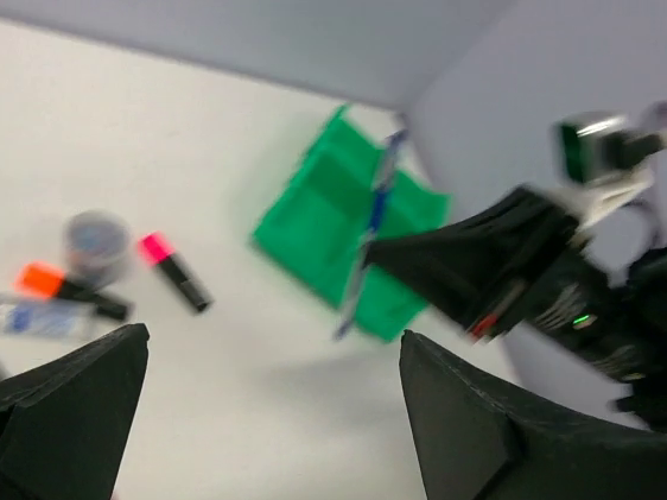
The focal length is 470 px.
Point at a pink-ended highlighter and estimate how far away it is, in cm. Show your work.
Pixel: (156, 250)
Endpoints: (145, 237), (206, 307)
Size in the image = √((206 - 145)² + (307 - 237)²) = 93 px
Real size ≈ 10.4 cm
Distance from the camera = focal length × real size / size in the image = 470 × 10.4 / 93 = 52.6 cm
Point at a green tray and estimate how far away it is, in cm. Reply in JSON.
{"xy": [309, 232], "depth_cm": 67.9}
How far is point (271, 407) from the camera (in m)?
0.528
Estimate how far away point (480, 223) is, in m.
0.303
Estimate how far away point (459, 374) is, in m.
0.102
